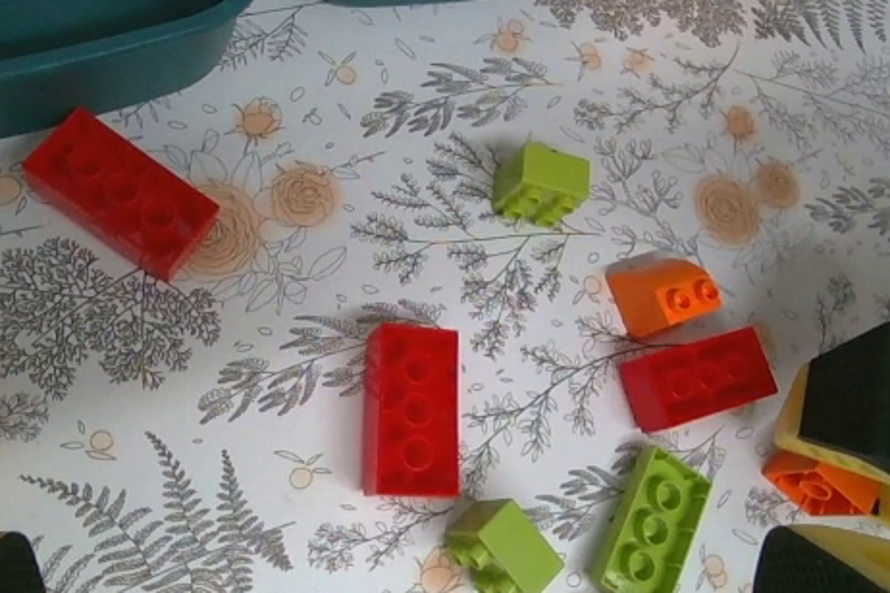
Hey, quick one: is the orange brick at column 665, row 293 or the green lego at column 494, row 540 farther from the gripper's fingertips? orange brick
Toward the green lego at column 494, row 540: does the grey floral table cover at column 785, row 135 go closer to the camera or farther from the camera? closer
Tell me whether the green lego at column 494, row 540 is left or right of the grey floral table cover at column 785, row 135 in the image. left
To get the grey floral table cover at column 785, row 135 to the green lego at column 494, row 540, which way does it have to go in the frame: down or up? down
